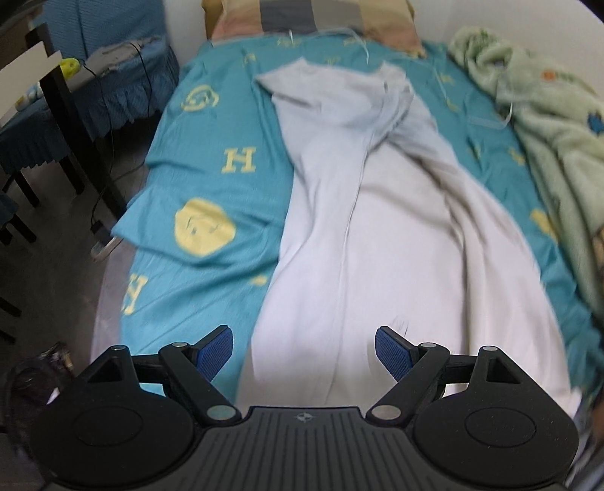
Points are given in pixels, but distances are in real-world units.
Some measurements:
point-to-point distance pixel (179, 54)–pixel (432, 107): 110.5 cm
point-to-point distance pixel (128, 376)–pixel (207, 266): 19.2 cm
point-to-point distance pixel (503, 137)–pixel (244, 51): 63.8 cm
depth reading for pixel (128, 376): 6.8 cm
pixel (345, 304) depth estimate: 22.2 cm
depth reading for pixel (503, 137): 45.2 cm
